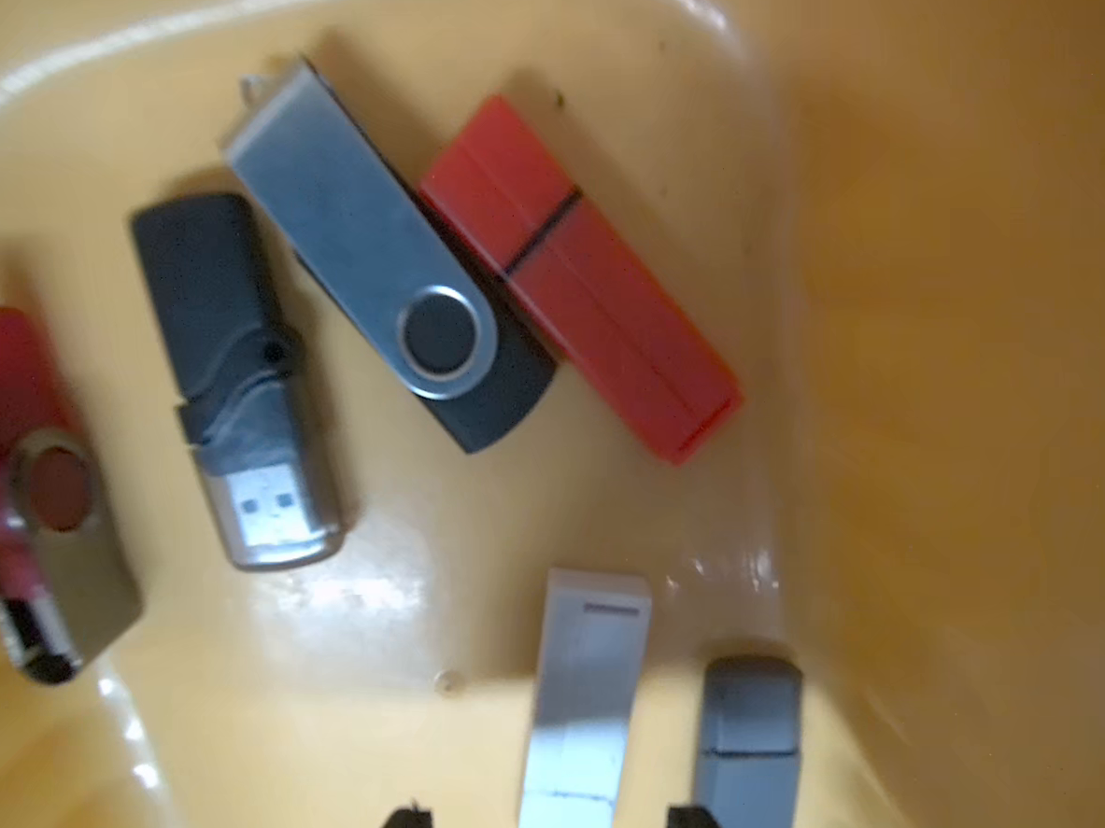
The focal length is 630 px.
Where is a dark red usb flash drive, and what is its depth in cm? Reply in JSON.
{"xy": [498, 189], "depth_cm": 8.8}
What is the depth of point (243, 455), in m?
0.099
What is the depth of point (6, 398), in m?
0.093
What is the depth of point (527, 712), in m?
0.121
